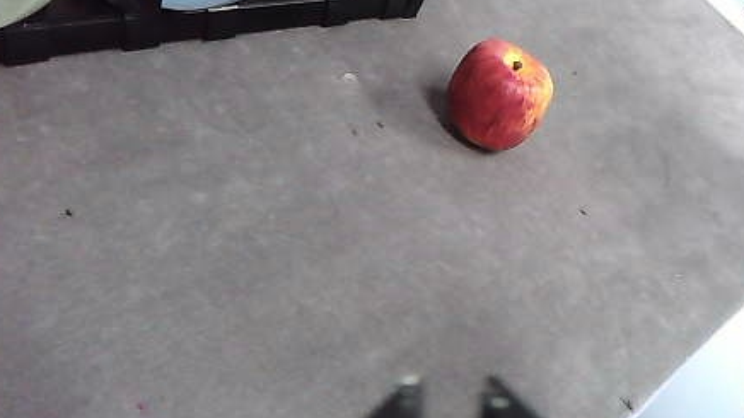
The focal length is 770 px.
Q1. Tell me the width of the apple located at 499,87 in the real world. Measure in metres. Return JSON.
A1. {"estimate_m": 0.070}

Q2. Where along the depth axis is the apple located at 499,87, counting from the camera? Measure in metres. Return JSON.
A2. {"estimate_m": 0.530}

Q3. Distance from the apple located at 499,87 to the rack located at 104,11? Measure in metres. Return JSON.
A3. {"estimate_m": 0.251}

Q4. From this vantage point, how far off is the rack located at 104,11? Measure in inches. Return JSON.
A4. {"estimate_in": 18.5}

